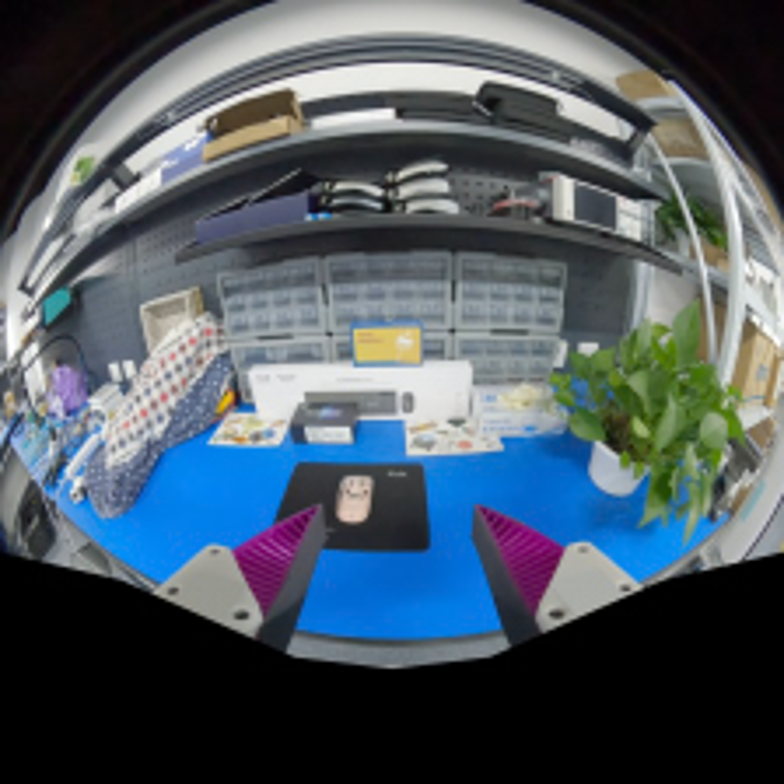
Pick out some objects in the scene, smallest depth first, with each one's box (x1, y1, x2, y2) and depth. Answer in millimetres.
1. dark blue box: [196, 172, 318, 242]; 498 mm
2. black mouse pad: [276, 462, 430, 550]; 503 mm
3. pink computer mouse: [336, 476, 374, 525]; 505 mm
4. yellow box: [350, 322, 424, 368]; 658 mm
5. patterned fabric bag: [84, 315, 234, 518]; 658 mm
6. small black box: [290, 402, 360, 444]; 660 mm

